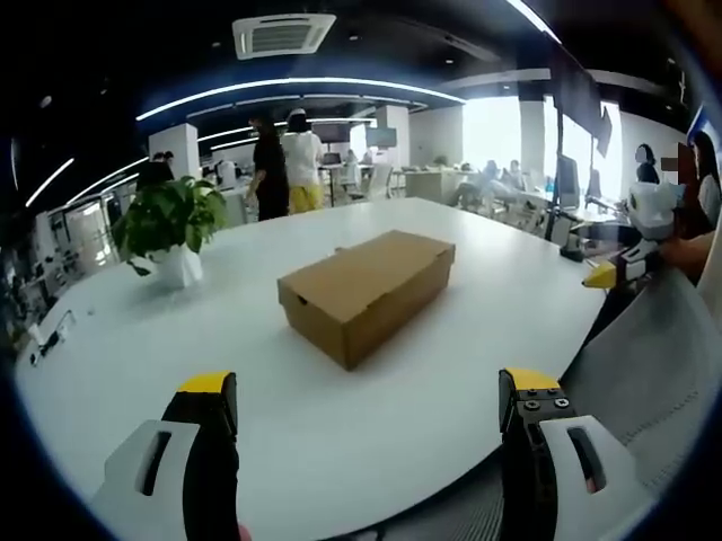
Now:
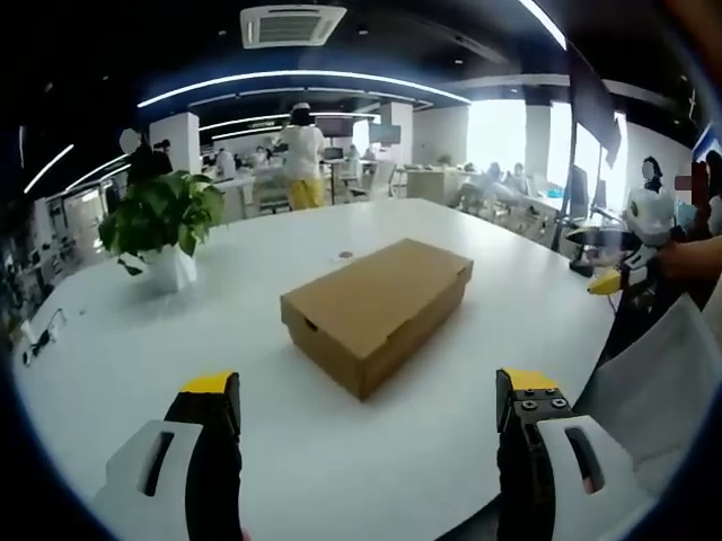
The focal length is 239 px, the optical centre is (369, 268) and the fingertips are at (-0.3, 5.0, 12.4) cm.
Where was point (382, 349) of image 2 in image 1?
[365, 318]
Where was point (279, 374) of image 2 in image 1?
[276, 355]
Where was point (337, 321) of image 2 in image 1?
[325, 296]
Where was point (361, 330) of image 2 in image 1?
[344, 302]
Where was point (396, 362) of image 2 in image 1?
[383, 334]
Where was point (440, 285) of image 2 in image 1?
[420, 265]
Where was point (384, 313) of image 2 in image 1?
[365, 288]
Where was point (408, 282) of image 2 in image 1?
[391, 263]
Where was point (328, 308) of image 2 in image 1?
[318, 286]
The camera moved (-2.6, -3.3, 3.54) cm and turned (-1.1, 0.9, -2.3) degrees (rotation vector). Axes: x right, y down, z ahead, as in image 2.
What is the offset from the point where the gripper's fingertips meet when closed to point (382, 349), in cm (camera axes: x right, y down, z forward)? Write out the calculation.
Match in image 1: (365, 318)
Lens distortion: too large to triangulate
Depth: about 24.0 cm
Right of the camera: about 1.4 cm
Down from the camera: about 8.5 cm
Offset = (right, down, depth) - fingertips = (1.4, 8.5, 24.0) - (-0.3, 5.0, 12.4) = (1.7, 3.5, 11.6) cm
Between the fingers? no
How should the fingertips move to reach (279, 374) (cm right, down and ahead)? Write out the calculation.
Match in image 1: (276, 355)
Lens distortion: too large to triangulate
Depth: about 29.1 cm
Right of the camera: about -12.6 cm
Down from the camera: about 14.7 cm
Offset = (right, down, depth) - fingertips = (-12.6, 14.7, 29.1) - (-0.3, 5.0, 12.4) = (-12.3, 9.7, 16.7) cm
Between the fingers? no
